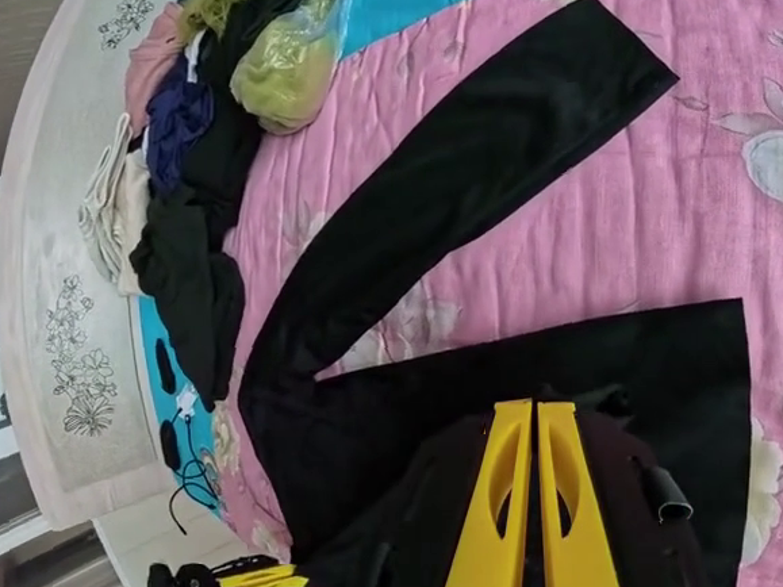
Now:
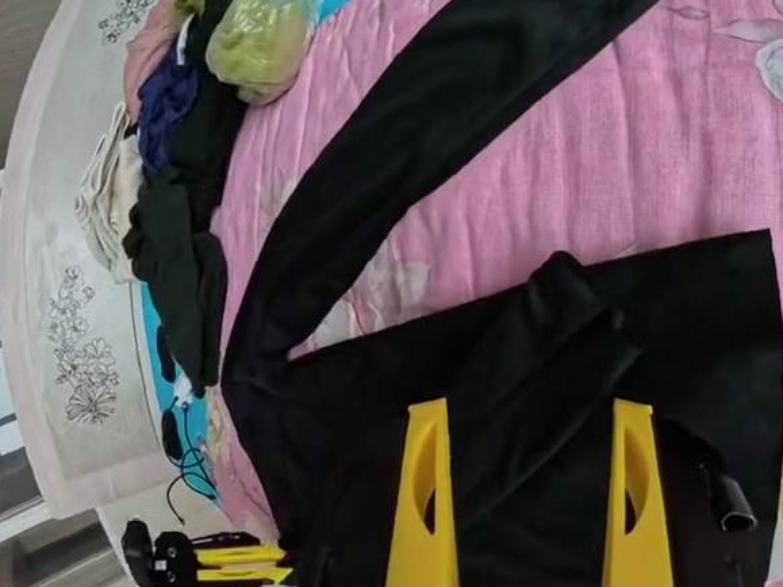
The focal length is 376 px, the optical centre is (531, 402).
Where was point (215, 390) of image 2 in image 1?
[226, 405]
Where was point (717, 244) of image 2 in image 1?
[701, 307]
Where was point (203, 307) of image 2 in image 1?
[218, 326]
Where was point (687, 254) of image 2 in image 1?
[678, 313]
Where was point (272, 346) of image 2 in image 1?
[302, 369]
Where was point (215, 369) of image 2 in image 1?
[227, 385]
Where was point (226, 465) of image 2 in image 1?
[235, 477]
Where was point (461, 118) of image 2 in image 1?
[493, 183]
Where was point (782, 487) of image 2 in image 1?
[750, 490]
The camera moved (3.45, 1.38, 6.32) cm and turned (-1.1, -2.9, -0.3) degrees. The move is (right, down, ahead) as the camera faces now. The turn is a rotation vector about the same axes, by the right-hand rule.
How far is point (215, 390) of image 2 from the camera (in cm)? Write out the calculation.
In image 1: (226, 405)
Lens distortion: too large to triangulate
Estimated depth ~ 64.0 cm
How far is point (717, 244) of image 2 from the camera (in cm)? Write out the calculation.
In image 1: (701, 307)
Lens distortion: too large to triangulate
Estimated depth ~ 17.8 cm
